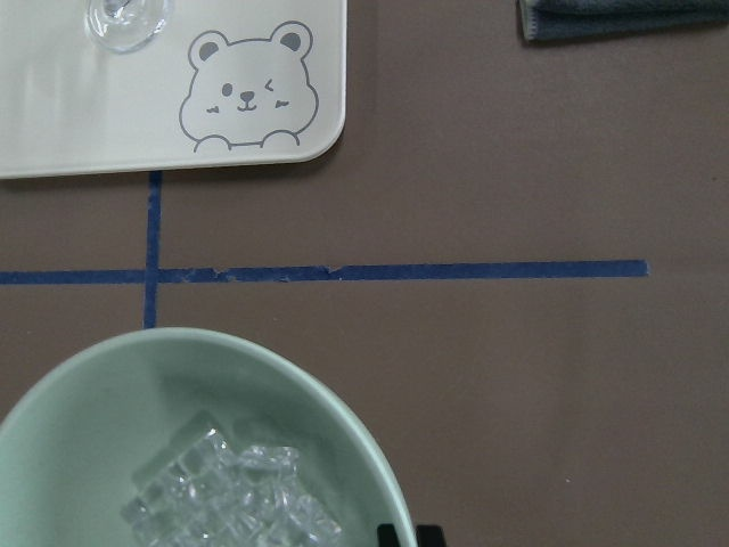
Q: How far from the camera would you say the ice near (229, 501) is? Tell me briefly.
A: 19.7cm.
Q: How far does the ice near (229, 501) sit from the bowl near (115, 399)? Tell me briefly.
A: ~5.7cm
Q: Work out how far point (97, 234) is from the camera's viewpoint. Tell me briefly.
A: 38.7cm from the camera.
